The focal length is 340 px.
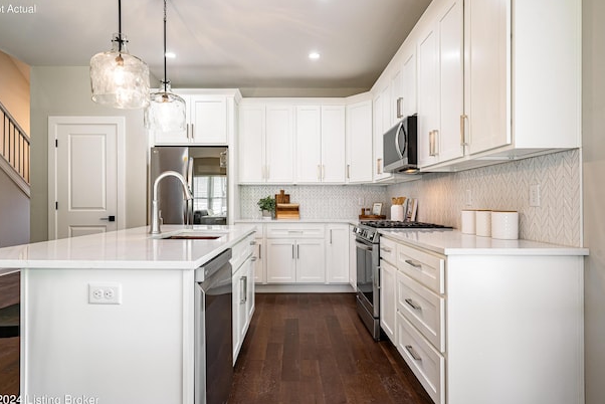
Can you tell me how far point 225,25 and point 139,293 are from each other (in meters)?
2.67

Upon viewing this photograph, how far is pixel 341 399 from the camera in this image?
194 cm

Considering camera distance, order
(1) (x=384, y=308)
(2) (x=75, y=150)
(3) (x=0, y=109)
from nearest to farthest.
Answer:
(1) (x=384, y=308) → (2) (x=75, y=150) → (3) (x=0, y=109)

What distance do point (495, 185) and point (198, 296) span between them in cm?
199

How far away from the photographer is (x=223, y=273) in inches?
68.0

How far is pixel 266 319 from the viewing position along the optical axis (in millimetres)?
3294

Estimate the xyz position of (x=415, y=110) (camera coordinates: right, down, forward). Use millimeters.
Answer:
(908, -738, 2725)

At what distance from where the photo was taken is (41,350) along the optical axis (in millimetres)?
1327

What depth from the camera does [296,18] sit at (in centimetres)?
301

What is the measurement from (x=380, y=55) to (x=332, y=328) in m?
2.91

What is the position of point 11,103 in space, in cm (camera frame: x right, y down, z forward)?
(-524, -178, 623)

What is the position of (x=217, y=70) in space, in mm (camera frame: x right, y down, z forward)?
(-1038, -1605, 4196)

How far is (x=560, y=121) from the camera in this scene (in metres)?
1.57

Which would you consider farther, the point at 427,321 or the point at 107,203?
the point at 107,203

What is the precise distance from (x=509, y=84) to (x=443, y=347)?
1271 mm

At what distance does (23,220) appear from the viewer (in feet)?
18.8

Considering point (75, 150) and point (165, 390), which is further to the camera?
point (75, 150)

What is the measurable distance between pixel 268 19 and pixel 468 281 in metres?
2.68

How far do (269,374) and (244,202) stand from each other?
111 inches

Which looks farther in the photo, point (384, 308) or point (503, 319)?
point (384, 308)

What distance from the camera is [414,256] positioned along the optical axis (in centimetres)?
199

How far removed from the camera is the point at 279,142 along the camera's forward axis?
4.44 meters

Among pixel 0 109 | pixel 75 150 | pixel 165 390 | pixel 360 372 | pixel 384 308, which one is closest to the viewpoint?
pixel 165 390
